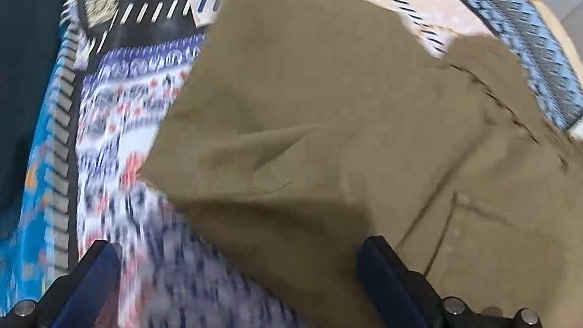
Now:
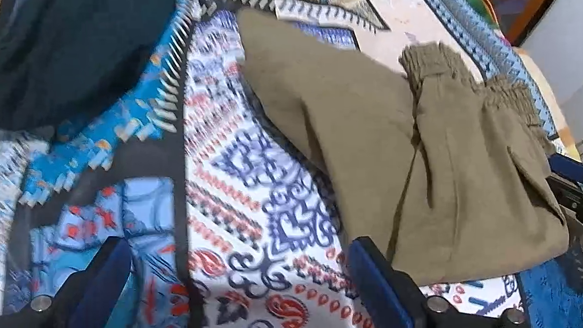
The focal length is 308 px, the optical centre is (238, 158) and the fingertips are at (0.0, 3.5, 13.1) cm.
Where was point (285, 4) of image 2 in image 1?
[206, 0]
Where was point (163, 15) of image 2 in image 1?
[44, 72]
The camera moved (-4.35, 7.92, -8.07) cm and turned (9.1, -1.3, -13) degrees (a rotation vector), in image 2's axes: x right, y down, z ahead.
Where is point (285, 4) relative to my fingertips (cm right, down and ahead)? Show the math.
Match in image 1: (206, 0)
Lens distortion: too large to triangulate
Estimated depth ≈ 27.6 cm
Right of the camera ≈ 4.7 cm
Down from the camera ≈ -15.3 cm
Offset = (right, down, depth) - fingertips = (4.7, -15.3, 27.6) - (0.0, 3.5, 13.1) = (4.7, -18.8, 14.5) cm
Would closing now pinch that exact spot? no
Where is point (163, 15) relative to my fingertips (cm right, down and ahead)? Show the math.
Match in image 1: (44, 72)
Lens distortion: too large to triangulate
Estimated depth ≈ 26.0 cm
Right of the camera ≈ -7.0 cm
Down from the camera ≈ -13.4 cm
Offset = (right, down, depth) - fingertips = (-7.0, -13.4, 26.0) - (0.0, 3.5, 13.1) = (-7.0, -16.9, 12.9) cm
Would closing now pinch that exact spot? no
